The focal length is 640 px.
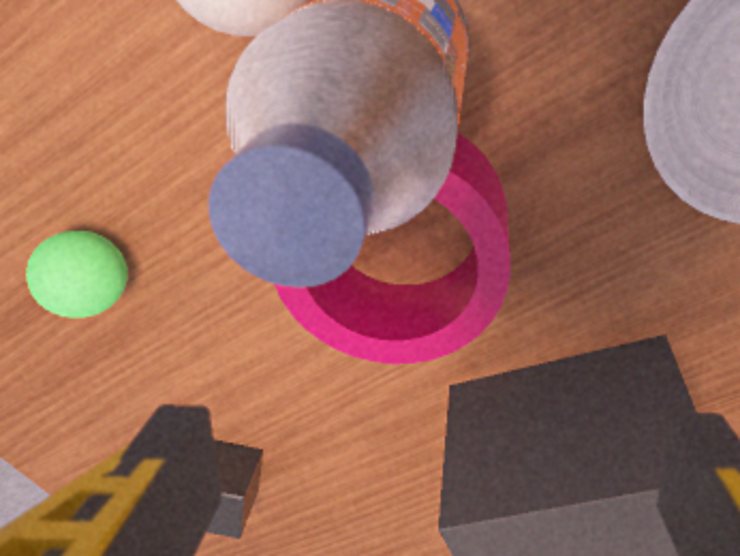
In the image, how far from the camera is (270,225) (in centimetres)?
12.6

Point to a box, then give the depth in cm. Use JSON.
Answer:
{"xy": [567, 492], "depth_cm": 26.5}

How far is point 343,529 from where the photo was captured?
44.1 centimetres

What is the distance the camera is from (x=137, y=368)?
39.1 cm

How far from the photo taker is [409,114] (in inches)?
5.80

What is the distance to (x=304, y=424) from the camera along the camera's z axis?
394 mm

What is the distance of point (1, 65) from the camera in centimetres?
30.5

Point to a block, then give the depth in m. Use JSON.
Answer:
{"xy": [236, 486], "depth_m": 0.384}

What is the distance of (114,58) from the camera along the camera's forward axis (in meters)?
0.29

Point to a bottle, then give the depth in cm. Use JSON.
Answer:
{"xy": [353, 95], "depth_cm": 13.9}

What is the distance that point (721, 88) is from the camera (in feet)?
0.82
